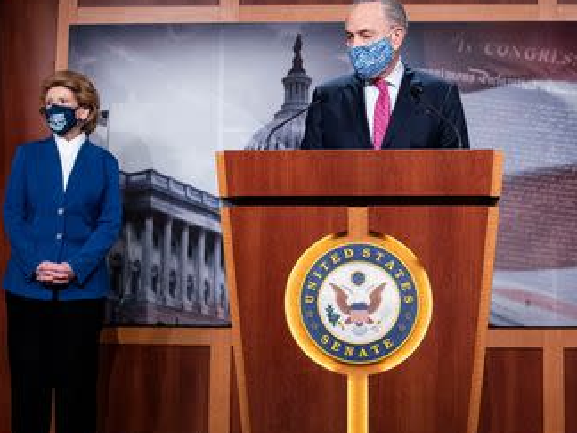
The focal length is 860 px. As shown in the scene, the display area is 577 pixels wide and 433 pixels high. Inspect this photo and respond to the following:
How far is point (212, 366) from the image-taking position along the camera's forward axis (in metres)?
4.43

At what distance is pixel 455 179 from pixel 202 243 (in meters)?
2.61

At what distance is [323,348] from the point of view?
208cm

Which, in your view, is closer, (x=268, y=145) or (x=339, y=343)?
(x=339, y=343)

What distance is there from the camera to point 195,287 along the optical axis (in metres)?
4.46

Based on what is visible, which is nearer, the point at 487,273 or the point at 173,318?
the point at 487,273

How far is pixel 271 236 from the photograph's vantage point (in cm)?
208

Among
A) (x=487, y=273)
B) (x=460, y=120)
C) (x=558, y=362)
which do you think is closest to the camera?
(x=487, y=273)

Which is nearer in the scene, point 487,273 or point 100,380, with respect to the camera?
point 487,273

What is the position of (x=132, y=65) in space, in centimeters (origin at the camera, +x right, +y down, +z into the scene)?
(-81, -80, 459)

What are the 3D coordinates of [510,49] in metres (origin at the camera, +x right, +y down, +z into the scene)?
(1.15, -0.87, 4.34)

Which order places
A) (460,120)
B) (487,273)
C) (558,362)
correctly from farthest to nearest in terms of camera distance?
(558,362), (460,120), (487,273)

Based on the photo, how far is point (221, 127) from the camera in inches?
176

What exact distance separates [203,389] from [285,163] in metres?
2.62

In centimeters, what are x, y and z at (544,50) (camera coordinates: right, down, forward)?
(133, -86, 431)

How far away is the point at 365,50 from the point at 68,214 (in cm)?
191

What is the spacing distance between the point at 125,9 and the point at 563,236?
2590 mm

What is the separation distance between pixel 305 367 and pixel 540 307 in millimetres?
2462

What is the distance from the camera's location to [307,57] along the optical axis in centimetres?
445

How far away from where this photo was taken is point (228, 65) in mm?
4512

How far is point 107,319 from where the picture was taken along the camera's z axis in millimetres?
4536

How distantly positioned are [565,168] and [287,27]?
63.8 inches

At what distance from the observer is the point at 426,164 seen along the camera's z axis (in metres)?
1.99
